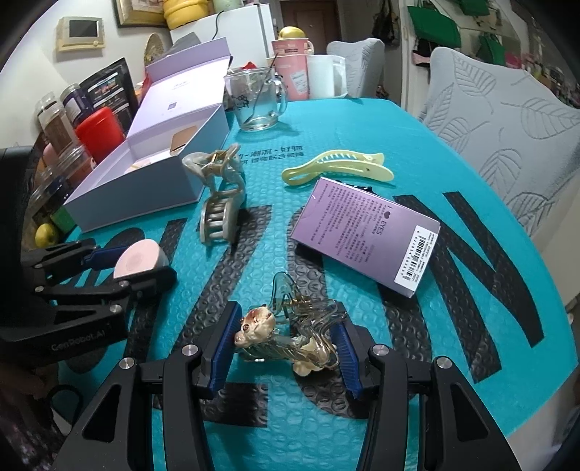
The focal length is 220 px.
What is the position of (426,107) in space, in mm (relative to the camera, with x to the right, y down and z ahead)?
(327, -323, 365)

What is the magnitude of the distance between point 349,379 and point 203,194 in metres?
0.222

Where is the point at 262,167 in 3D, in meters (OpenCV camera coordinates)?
(-0.026, -0.092, 0.246)

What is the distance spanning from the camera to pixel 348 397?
9.0cm

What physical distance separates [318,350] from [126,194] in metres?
0.248

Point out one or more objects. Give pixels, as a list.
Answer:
- grey chair (500, 123)
- red canister (99, 132)

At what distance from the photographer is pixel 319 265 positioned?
0.493 ft

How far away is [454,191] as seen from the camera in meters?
0.180

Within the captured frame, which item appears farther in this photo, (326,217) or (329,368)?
(326,217)

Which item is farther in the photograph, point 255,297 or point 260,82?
point 260,82

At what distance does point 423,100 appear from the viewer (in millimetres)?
1351

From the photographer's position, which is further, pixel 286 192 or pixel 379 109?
pixel 379 109

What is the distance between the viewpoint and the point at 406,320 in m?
0.113

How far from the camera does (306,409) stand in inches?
3.53

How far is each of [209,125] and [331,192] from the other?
215 mm

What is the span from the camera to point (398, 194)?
0.618ft

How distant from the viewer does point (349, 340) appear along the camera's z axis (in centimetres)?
8.1

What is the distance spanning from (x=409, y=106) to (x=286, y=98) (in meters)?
1.843
